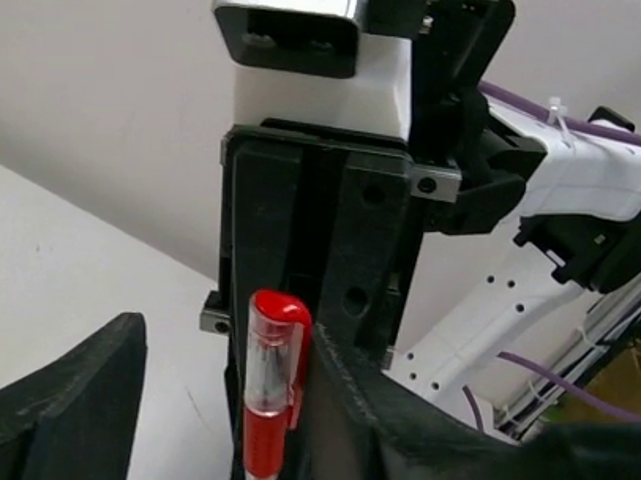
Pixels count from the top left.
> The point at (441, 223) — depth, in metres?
0.317 metres
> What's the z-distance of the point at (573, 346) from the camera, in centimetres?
87.0 centimetres
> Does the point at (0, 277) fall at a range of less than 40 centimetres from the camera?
nope
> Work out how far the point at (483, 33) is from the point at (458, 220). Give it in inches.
3.5 inches
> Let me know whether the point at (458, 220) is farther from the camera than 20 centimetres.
yep
